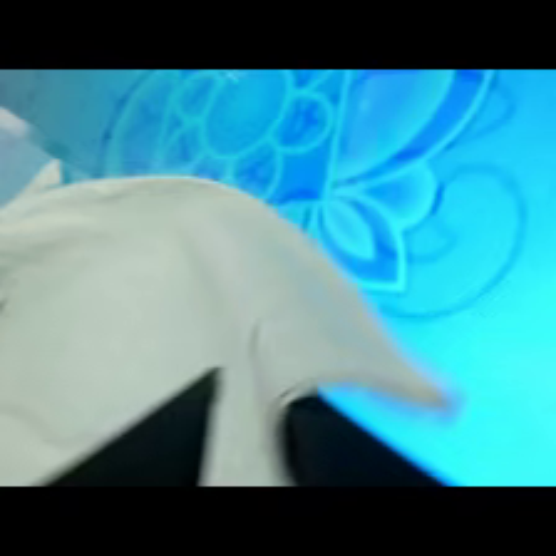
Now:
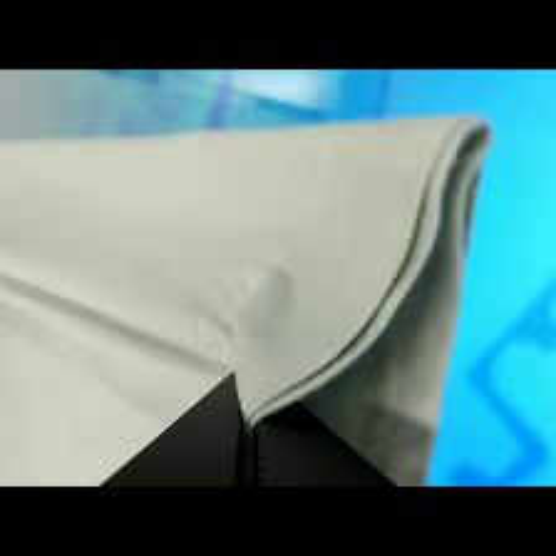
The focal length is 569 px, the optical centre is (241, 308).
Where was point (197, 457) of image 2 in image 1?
on the gripper
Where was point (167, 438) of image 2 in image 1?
on the gripper
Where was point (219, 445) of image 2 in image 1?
on the gripper
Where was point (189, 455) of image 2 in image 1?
on the gripper
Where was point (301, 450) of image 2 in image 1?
on the gripper
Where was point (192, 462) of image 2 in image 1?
on the gripper
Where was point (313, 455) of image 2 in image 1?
on the gripper
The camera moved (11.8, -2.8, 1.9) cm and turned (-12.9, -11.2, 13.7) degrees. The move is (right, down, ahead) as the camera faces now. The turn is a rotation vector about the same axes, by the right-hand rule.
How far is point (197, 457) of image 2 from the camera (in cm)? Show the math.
Match in image 1: it moves with the camera, so can't triangulate
Depth by eye ≈ 10.8 cm
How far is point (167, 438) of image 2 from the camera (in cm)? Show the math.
Match in image 1: it moves with the camera, so can't triangulate
Depth by eye ≈ 11.7 cm
